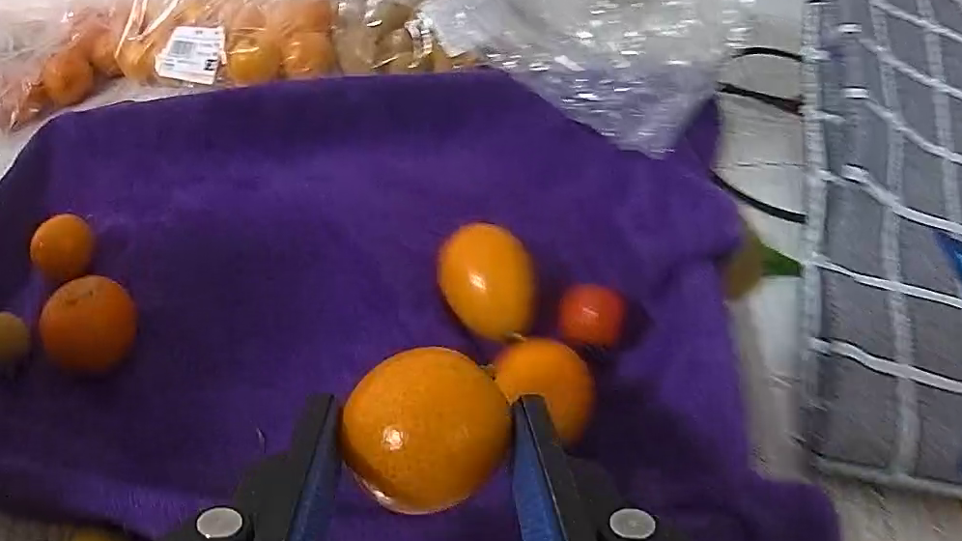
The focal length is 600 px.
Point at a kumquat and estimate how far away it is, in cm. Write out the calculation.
Location: (489, 278)
Edge pixels: (487, 224), (487, 339)
Apparent span = 339 - 224 = 115 px
Physical span: about 3.9 cm
Depth = focal length * physical span / apparent span = 600 * 3.9 / 115 = 20.3 cm
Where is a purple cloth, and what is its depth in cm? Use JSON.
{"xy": [279, 184], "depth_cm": 27.6}
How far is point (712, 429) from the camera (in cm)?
14.6
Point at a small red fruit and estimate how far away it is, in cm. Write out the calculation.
Location: (590, 314)
Edge pixels: (557, 313), (625, 320)
Apparent span = sqrt((625 - 557)^2 + (320 - 313)^2) = 68 px
Physical span: about 2.3 cm
Depth = focal length * physical span / apparent span = 600 * 2.3 / 68 = 20.3 cm
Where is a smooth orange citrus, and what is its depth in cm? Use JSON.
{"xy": [426, 430], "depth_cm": 10.3}
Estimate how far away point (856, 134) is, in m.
0.20
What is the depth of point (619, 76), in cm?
23.3
